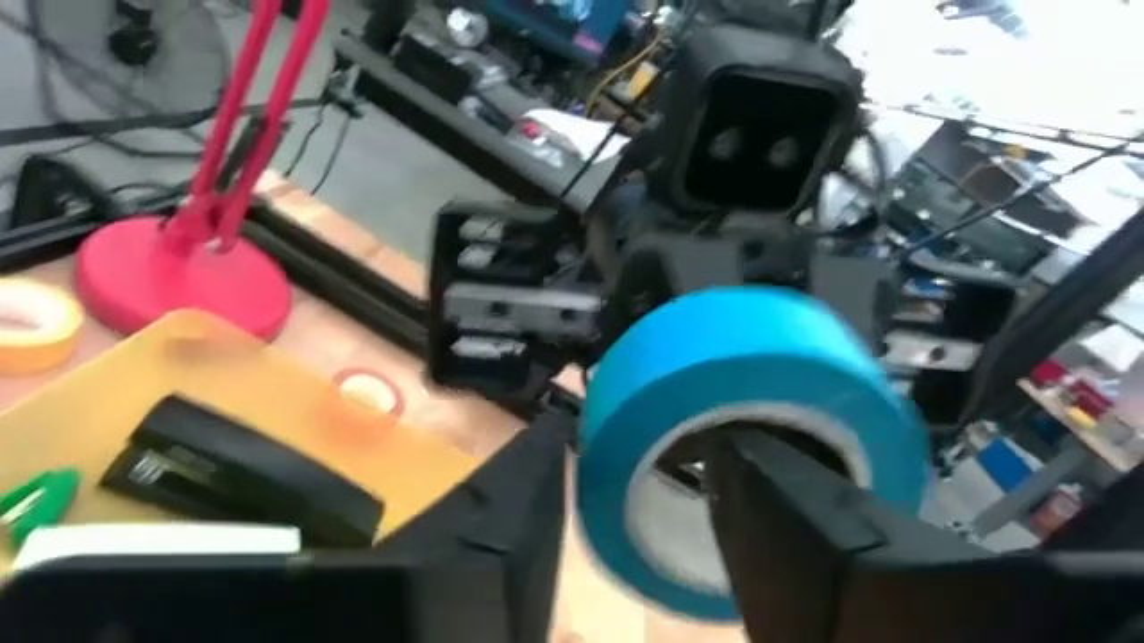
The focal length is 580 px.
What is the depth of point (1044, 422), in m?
3.56
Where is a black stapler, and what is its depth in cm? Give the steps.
Pixel: (235, 474)
Endpoints: (131, 437), (374, 528)
Size in pixels = √((374 − 131)² + (528 − 437)²) = 259 px
Real size ≈ 14.0 cm
Distance = focal length × real size / size in pixels = 580 × 14.0 / 259 = 31.4 cm
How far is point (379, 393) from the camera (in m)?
0.48
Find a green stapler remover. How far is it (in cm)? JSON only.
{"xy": [36, 501], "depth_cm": 28.4}
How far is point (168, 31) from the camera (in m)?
1.96
